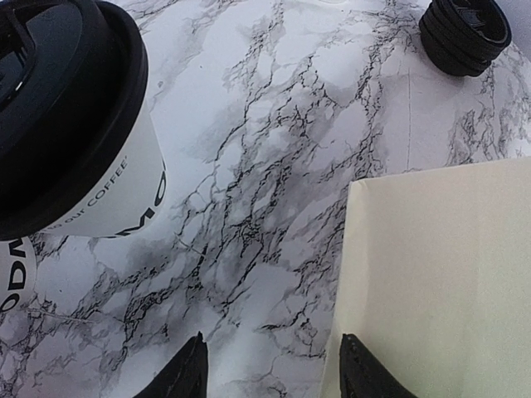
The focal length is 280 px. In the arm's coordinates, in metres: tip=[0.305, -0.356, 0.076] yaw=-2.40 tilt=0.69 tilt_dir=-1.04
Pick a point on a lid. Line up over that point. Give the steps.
Lid: at (60, 50)
Spot straight below the gripper: (254, 321)
Gap right in the image ≈ -0.061 m
Gap up in the image ≈ 0.077 m
Image right, in the arm's axes = (cos(yaw), sin(yaw)) = (cos(-2.40), sin(-2.40)) = (-0.737, -0.675)
Image up, in the arm's axes = (-sin(yaw), cos(yaw)) = (0.675, -0.737)
Move = gap right × image right + gap up × image up = -0.061 × (-0.737, -0.675) + 0.077 × (0.675, -0.737) = (0.097, -0.016) m
Target = tip + move = (0.305, -0.356) + (0.097, -0.016) = (0.402, -0.372) m
Distance to move = √(0.097² + (-0.016)²) = 0.098 m
Lined up before moving (within 0.02 m)? 0.098 ≥ 0.02, so no
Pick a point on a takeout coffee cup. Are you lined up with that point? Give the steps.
Takeout coffee cup: at (84, 169)
Spot straight below the gripper: (254, 321)
Gap right in the image ≈ -0.053 m
Gap up in the image ≈ 0.052 m
Image right, in the arm's axes = (cos(yaw), sin(yaw)) = (cos(-2.40), sin(-2.40)) = (-0.737, -0.675)
Image up, in the arm's axes = (-sin(yaw), cos(yaw)) = (0.675, -0.737)
Move = gap right × image right + gap up × image up = -0.053 × (-0.737, -0.675) + 0.052 × (0.675, -0.737) = (0.074, -0.003) m
Target = tip + move = (0.305, -0.356) + (0.074, -0.003) = (0.379, -0.359) m
Distance to move = √(0.074² + (-0.003)²) = 0.074 m
Lined up (within 0.02 m)? 0.074 ≥ 0.02, so no
